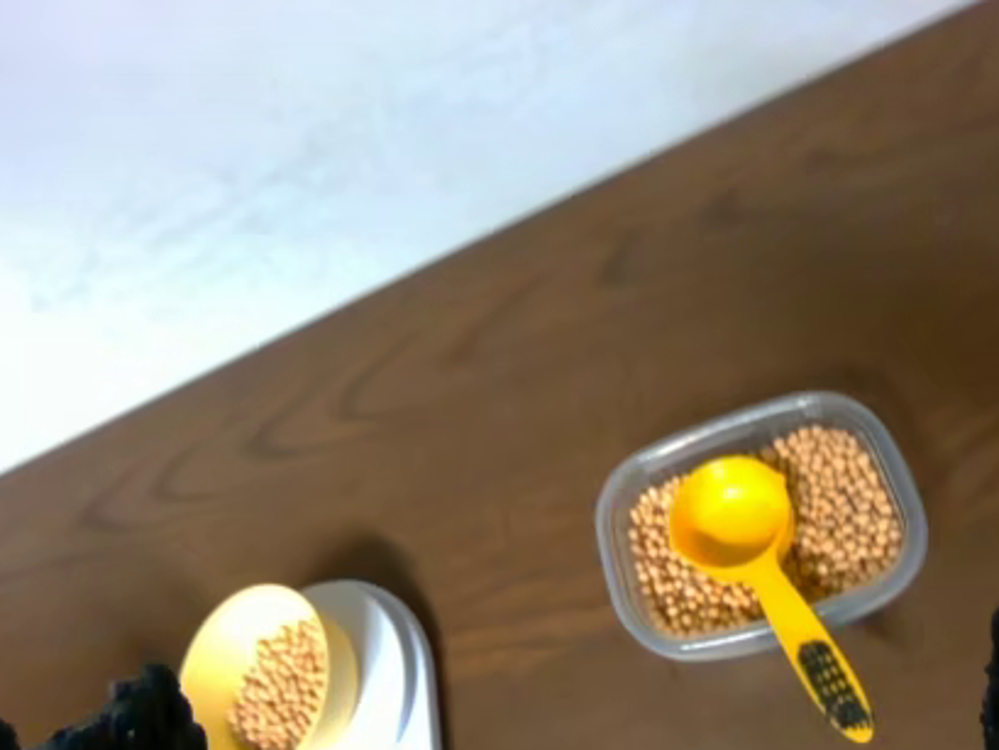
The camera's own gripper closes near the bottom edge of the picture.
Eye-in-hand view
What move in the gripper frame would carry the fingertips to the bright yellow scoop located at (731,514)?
Right: 89 mm / down: 147 mm / forward: 304 mm
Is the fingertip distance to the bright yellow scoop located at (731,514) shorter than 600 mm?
Yes
